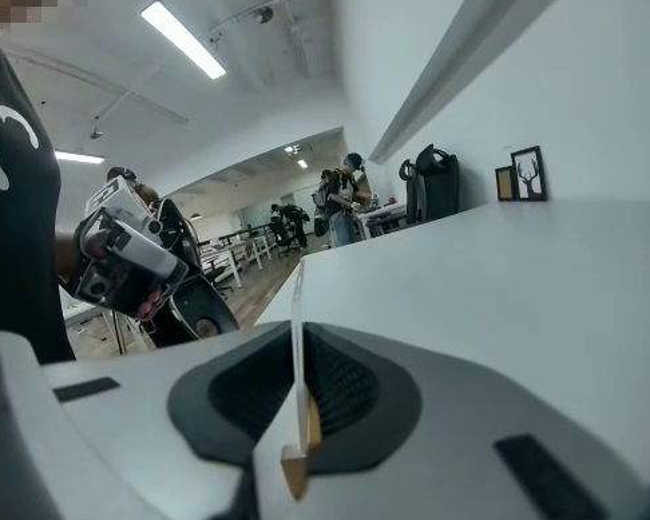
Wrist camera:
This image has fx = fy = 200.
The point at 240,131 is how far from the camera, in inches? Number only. 107.5
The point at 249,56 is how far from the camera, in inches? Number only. 67.6
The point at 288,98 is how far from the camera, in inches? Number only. 100.2
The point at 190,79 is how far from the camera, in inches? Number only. 71.1
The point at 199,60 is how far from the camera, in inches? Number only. 46.7
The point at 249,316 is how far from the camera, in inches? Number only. 87.3
